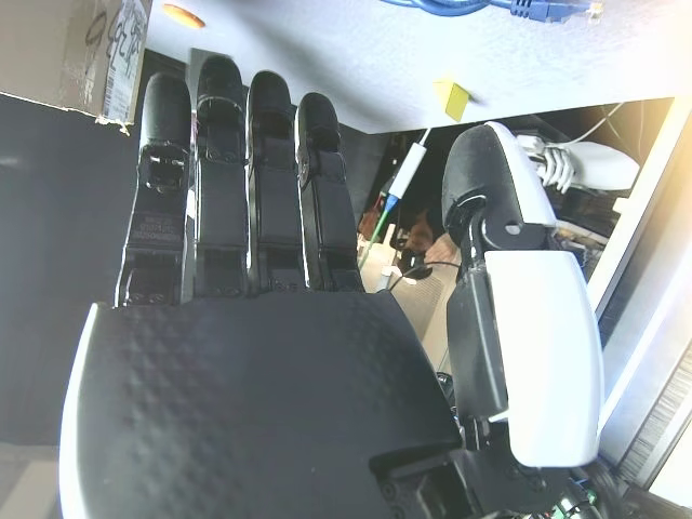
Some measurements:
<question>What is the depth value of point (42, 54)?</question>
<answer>14.0cm</answer>
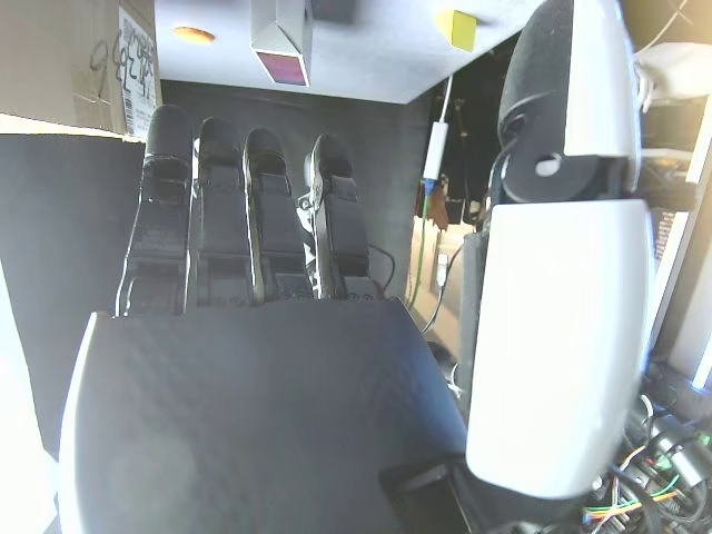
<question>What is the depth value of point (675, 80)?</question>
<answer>72.6cm</answer>
